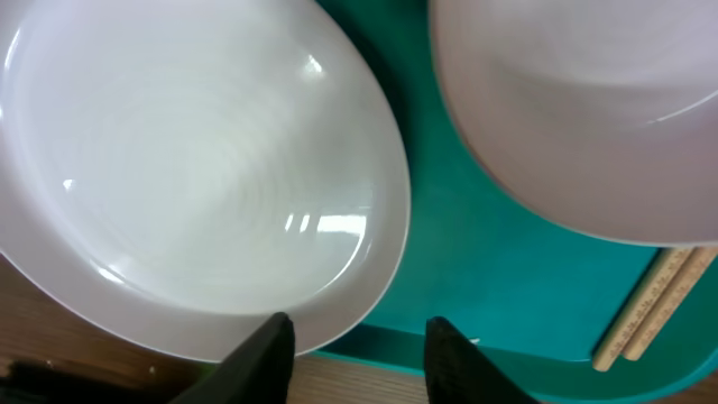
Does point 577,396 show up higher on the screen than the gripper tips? no
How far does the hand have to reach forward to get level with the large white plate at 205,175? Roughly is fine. 8 centimeters
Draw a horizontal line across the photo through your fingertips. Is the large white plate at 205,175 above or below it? above
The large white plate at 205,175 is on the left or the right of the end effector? left
